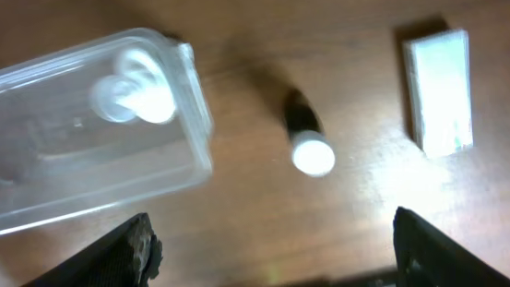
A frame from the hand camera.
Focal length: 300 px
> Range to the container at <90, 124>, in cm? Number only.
34.3
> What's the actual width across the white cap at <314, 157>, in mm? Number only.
32
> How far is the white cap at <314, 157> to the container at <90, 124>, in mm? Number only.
262
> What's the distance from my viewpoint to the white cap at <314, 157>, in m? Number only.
0.233
